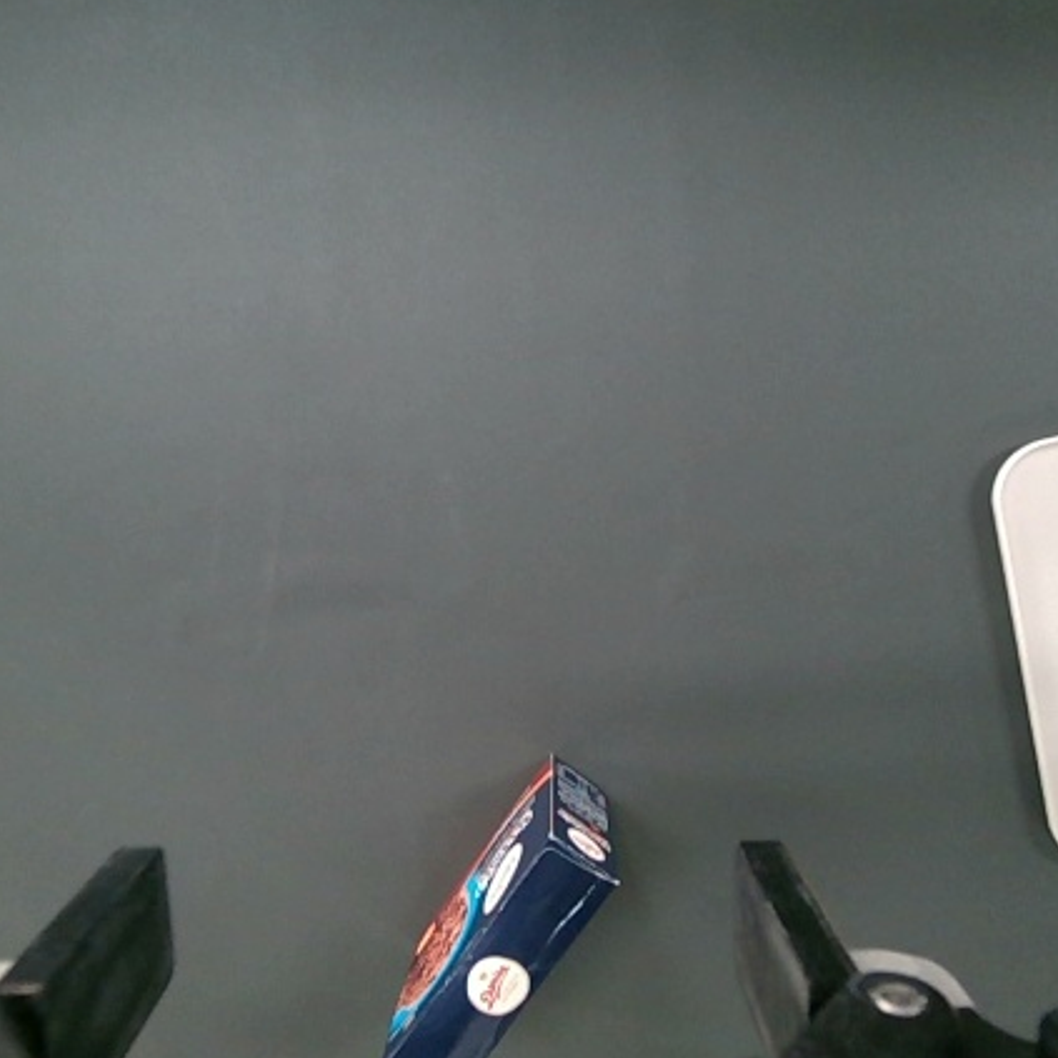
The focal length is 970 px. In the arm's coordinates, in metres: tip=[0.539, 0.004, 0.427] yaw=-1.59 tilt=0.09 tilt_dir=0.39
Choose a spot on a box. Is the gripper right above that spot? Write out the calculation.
Box: at (503, 971)
Going straight down, the gripper lands at: (515, 560)
Offset right in the image ≈ -0.004 m
Offset up in the image ≈ -0.190 m
Image right, in the arm's axes = (cos(yaw), sin(yaw)) = (cos(-1.59), sin(-1.59)) = (-0.019, -1.000)
Image up, in the arm's axes = (-sin(yaw), cos(yaw)) = (1.000, -0.019)
Move = offset right × image right + offset up × image up = -0.004 × (-0.019, -1.000) + (-0.190) × (1.000, -0.019) = (-0.190, 0.008) m
Target = tip + move = (0.539, 0.004) + (-0.190, 0.008) = (0.349, 0.012) m
Length of the move = √((-0.190)² + 0.008²) = 0.190 m
Lined up (within 0.02 m)? 0.190 ≥ 0.02, so no
